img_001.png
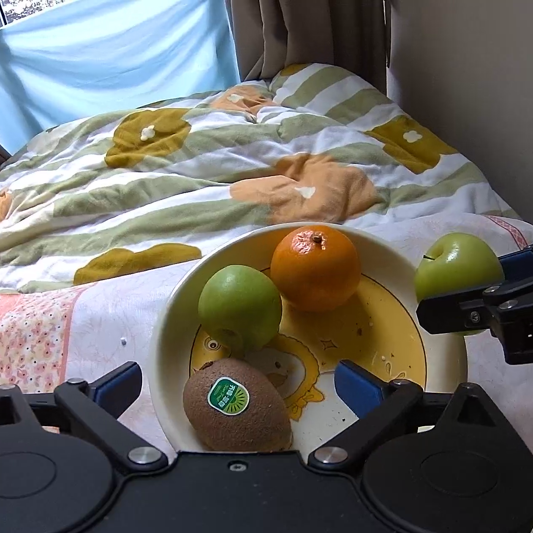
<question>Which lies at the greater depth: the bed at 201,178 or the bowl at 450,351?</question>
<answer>bed</answer>
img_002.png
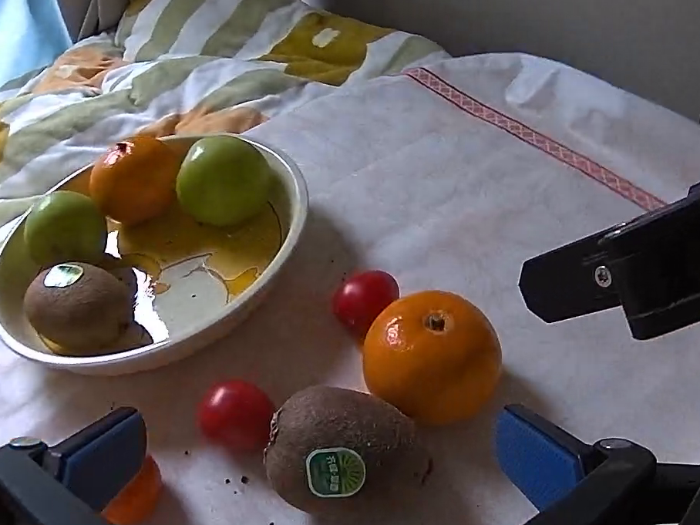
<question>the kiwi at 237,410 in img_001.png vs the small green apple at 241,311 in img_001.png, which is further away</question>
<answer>small green apple</answer>
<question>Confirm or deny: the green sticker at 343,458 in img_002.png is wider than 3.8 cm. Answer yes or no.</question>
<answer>No.</answer>
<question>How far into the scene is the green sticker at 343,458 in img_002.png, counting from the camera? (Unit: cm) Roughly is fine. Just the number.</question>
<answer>19</answer>
